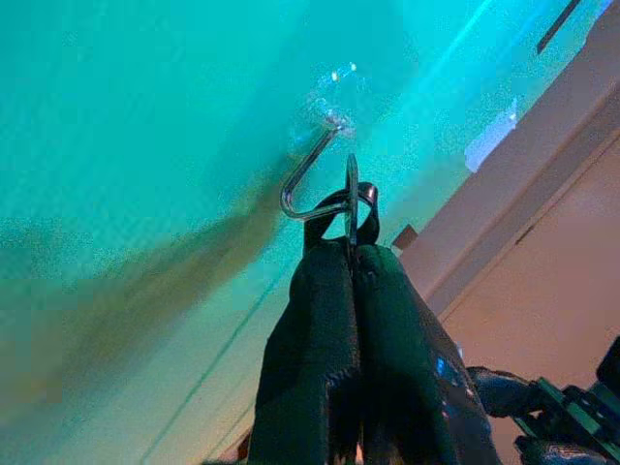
camera-nearest of point (29, 294) and point (283, 147) ... point (29, 294)
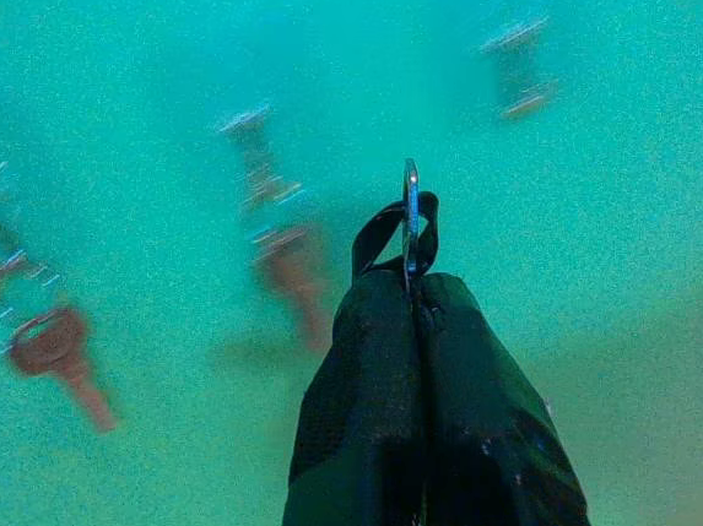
camera-nearest of point (498, 85) and point (595, 331) ... point (498, 85)
